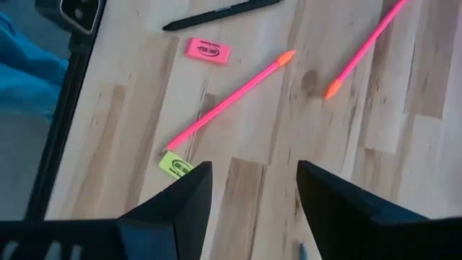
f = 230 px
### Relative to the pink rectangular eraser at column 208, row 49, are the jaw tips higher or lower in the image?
In the image, the jaw tips appear lower than the pink rectangular eraser at column 208, row 49.

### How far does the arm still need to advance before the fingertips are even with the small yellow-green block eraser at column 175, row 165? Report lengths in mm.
About 125 millimeters, forward only.

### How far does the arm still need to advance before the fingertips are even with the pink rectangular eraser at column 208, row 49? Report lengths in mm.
About 179 millimeters, forward only.

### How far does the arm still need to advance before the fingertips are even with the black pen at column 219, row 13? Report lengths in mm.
About 199 millimeters, forward only.

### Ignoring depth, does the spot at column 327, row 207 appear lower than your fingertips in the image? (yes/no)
Yes.

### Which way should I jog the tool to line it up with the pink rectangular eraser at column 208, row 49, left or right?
From what I can see, left.

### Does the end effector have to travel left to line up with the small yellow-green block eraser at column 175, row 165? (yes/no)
yes

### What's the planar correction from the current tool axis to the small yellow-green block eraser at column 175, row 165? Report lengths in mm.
It's 75 millimeters to the left and 67 millimeters down.

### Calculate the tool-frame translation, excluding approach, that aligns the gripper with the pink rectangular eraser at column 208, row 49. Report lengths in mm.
The sideways and vertical offset from the gripper's axis to the pink rectangular eraser at column 208, row 49 is 41 millimeters to the left and 49 millimeters up.

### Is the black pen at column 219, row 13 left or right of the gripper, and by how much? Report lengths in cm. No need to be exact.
That's 3 centimeters to the left.

